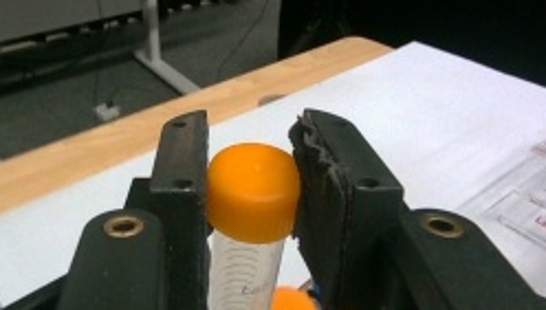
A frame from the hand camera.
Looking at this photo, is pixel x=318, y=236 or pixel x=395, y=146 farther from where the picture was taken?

pixel x=395, y=146

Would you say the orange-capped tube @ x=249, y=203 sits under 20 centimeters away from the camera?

yes

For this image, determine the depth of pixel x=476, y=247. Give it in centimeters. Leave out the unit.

7.1

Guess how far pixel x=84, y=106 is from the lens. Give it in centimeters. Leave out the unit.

163.8

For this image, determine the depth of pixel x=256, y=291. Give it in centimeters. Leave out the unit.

10.2

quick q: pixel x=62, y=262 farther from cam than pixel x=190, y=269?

yes

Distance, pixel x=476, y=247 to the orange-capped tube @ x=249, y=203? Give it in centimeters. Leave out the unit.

3.5

